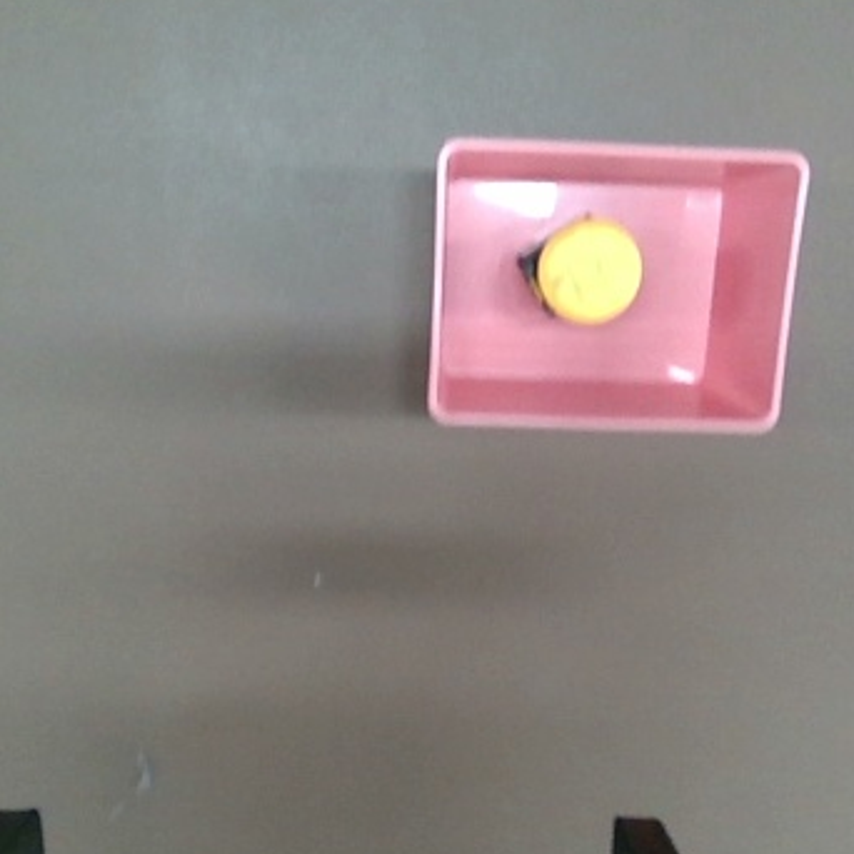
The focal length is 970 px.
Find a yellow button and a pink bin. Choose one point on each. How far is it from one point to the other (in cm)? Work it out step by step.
Yellow button: pixel (588, 273), depth: about 36.4 cm
Pink bin: pixel (595, 408), depth: about 41.1 cm
Difference across the image: about 4.8 cm
Depth difference = 41.1 - 36.4 = 4.7 cm
Total distance = sqrt(difference across the image^2 + depth difference^2) = sqrt(4.8^2 + 4.7^2) = 6.7 cm
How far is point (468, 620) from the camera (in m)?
0.49
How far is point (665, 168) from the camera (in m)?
0.40
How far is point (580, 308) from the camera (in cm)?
36.8
